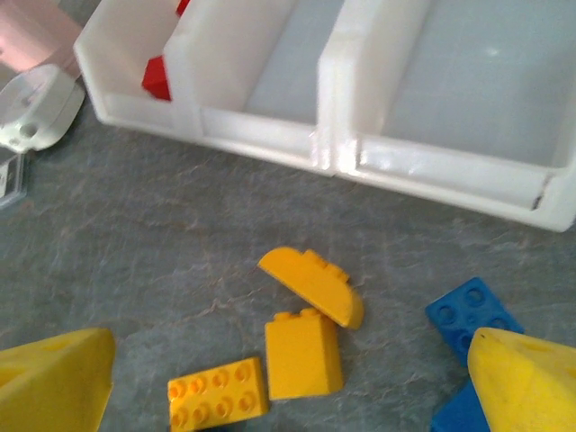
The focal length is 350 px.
Q1. Exercise: find the lateral displacement from the fingertips to the small blue brick at pixel [471, 308].
A1. right: 0.087 m

Q2. Where does the blue lego at pixel [461, 414] sit laterally compared with the fingertips?
A2. right: 0.072 m

Q3. I need the approach-axis distance from the fingertips to the blue lego at pixel [461, 414].
A3. 0.027 m

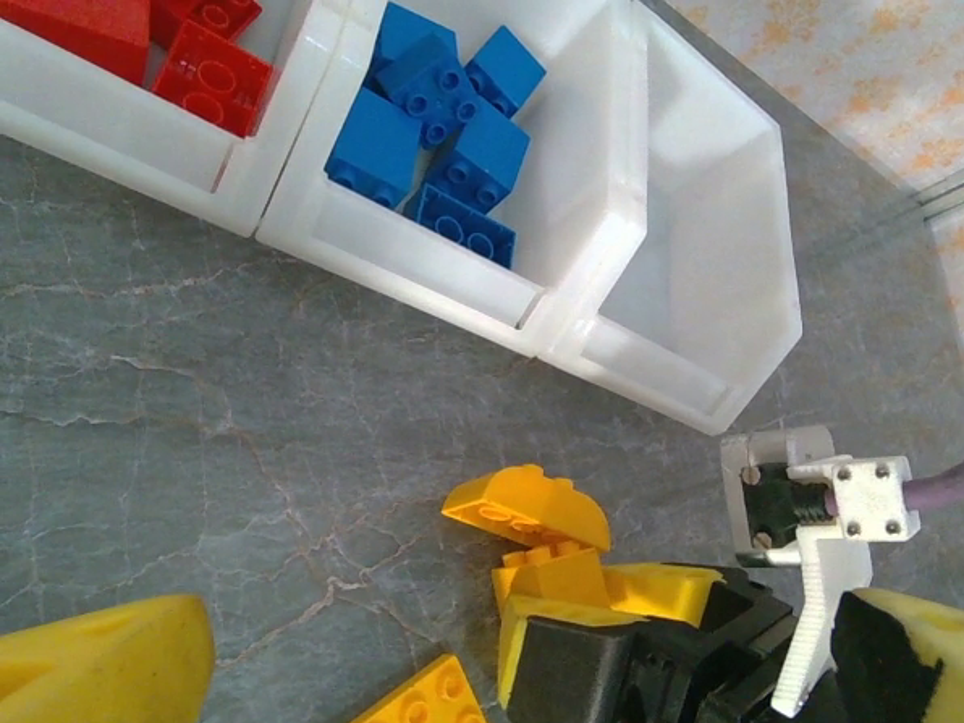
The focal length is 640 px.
Q4. Exercise: find the lateral displacement from the fingertips to the curved orange lego at pixel [523, 505].
A4. right: 0.002 m

Q5. I need the approach-axis distance from the fingertips to the curved orange lego at pixel [523, 505].
A5. 0.128 m

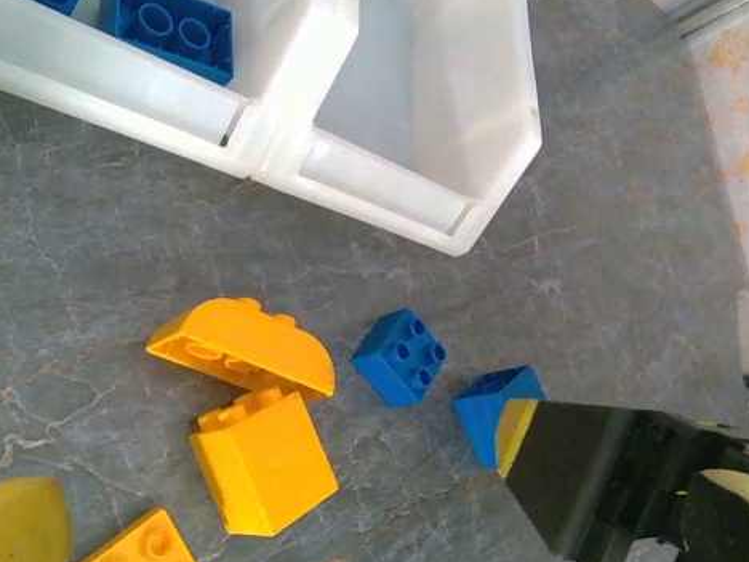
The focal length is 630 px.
Q6. Exercise: find the lateral displacement from the fingertips to the curved orange lego at pixel [228, 340].
A6. left: 0.049 m

Q7. I need the approach-axis distance from the fingertips to the curved orange lego at pixel [228, 340].
A7. 0.112 m

